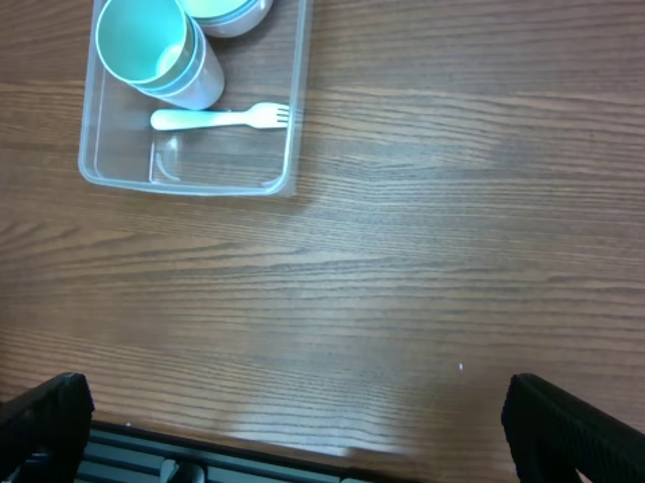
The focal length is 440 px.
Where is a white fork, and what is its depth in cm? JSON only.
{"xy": [269, 114], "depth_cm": 42.5}
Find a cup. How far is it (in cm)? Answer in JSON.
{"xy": [155, 52], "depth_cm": 38.5}
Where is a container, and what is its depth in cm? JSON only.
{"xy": [221, 161], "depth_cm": 45.0}
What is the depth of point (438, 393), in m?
0.400
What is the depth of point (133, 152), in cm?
43.4
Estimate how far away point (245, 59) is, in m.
0.450
